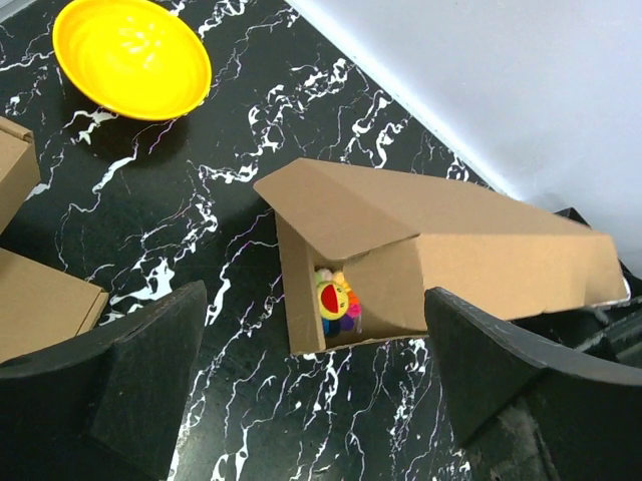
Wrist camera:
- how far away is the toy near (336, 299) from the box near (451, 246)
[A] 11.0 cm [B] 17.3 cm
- [B] 17.3 cm
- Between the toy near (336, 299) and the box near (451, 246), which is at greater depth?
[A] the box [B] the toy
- [B] the toy
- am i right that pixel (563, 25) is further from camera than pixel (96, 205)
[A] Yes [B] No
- [A] Yes
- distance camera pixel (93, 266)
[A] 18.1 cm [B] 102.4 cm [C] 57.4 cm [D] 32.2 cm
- [D] 32.2 cm
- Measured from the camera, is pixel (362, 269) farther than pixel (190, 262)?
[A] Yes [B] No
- [B] No
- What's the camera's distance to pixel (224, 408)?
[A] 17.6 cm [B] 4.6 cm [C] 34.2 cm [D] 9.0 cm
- [C] 34.2 cm
